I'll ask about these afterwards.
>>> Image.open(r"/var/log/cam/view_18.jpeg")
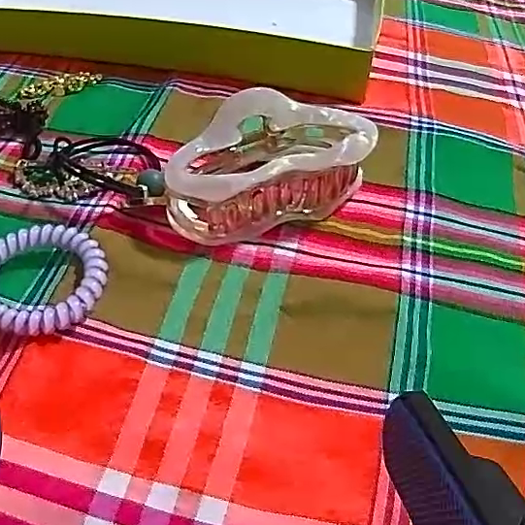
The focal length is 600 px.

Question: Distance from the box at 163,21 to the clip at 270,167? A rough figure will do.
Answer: 0.13 metres.

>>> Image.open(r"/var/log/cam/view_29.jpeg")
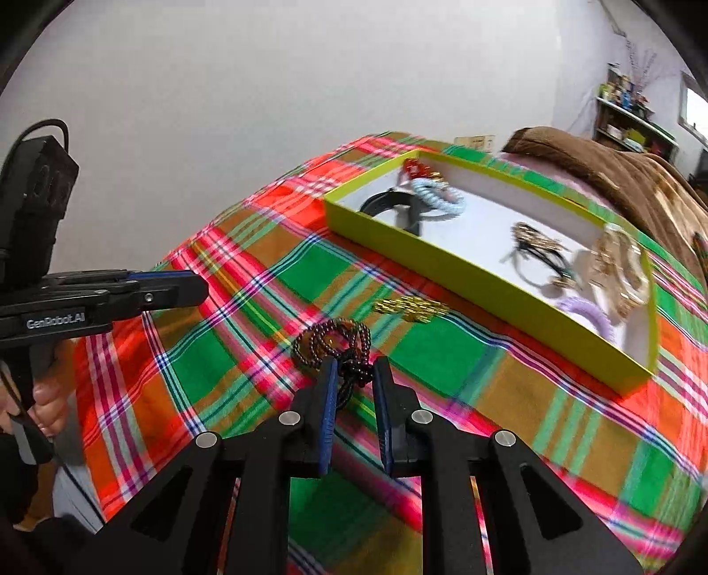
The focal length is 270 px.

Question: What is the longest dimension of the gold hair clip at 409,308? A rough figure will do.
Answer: 0.04 metres.

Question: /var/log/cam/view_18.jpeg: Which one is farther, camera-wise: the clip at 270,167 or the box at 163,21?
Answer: The box.

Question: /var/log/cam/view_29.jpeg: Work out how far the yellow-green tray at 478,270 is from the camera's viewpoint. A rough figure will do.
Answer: 0.14 metres.

